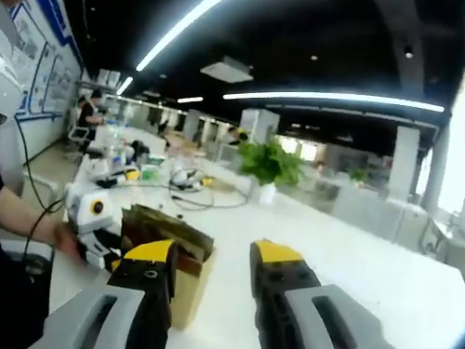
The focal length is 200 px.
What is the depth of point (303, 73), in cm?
329.7
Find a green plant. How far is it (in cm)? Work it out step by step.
Pixel: (265, 162)
Edges: (269, 184), (270, 141)
Apparent size = sqrt((270 - 269)^2 + (184 - 141)^2) = 43 px
True size ≈ 20.7 cm
Depth = focal length * true size / apparent size = 200 * 20.7 / 43 = 96.3 cm
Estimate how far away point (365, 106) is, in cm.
348.0
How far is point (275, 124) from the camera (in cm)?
560.4
